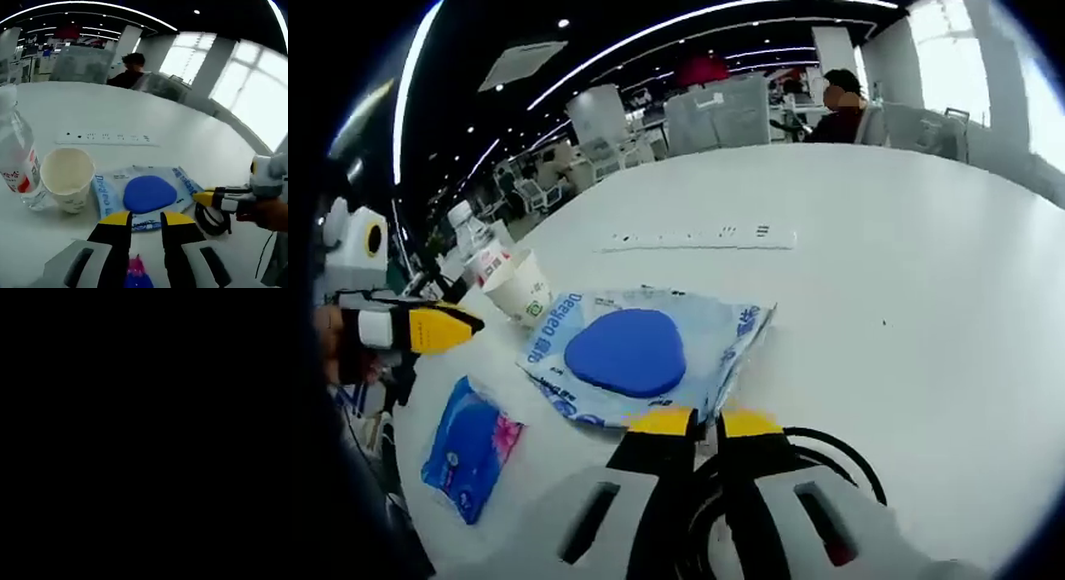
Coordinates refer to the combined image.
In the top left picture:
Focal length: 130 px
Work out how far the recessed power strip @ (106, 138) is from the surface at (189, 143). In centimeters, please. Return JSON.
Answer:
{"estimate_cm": 31.1}
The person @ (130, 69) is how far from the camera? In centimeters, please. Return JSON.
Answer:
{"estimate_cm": 140.3}
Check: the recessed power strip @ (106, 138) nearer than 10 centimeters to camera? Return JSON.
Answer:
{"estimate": false}
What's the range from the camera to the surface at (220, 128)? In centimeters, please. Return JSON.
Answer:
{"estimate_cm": 85.4}
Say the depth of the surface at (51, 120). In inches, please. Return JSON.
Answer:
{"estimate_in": 13.0}
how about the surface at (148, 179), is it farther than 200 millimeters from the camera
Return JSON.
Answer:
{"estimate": true}
